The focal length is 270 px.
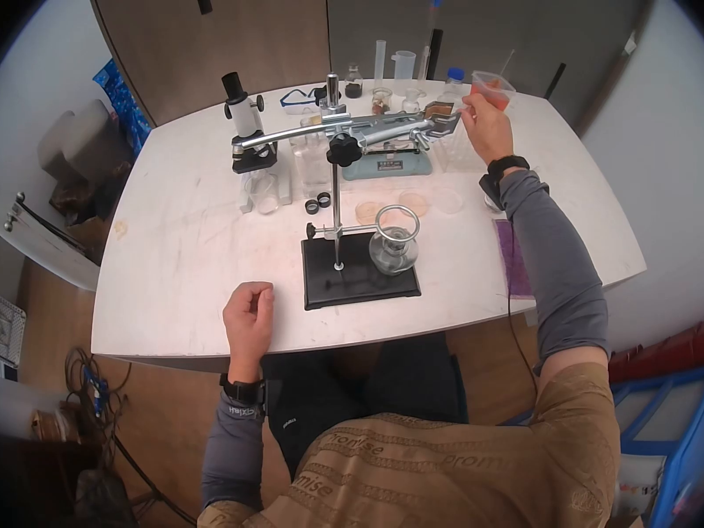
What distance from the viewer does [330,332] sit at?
1.413 ft

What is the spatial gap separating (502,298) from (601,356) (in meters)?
0.27

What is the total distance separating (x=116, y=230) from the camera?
541mm

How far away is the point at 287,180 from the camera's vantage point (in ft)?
1.74

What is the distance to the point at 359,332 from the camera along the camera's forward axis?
430 millimetres

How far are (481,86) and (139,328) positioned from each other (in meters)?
1.04

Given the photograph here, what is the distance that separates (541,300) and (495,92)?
2.109ft

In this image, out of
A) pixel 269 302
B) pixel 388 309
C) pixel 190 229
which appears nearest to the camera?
pixel 269 302

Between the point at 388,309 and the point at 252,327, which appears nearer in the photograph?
the point at 252,327

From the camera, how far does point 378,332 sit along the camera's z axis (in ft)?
1.41

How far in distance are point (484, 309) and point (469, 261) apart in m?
0.09

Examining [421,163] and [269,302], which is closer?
[269,302]

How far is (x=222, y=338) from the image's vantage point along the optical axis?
42.5cm

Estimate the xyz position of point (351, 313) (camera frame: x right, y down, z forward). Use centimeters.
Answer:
(-0.1, 8.2, 44.4)

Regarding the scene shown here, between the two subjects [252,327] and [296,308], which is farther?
[296,308]

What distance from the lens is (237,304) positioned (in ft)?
1.24

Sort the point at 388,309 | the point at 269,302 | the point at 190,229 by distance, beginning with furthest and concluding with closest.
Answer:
the point at 190,229
the point at 388,309
the point at 269,302

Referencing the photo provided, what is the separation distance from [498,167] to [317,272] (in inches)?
15.74

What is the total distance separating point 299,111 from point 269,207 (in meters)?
0.33

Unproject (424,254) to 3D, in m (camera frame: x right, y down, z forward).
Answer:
(0.130, -0.018, 0.477)

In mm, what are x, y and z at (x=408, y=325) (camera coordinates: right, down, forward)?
(94, 101, 434)

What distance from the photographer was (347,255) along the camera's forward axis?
0.51 metres

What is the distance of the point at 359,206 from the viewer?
513 mm
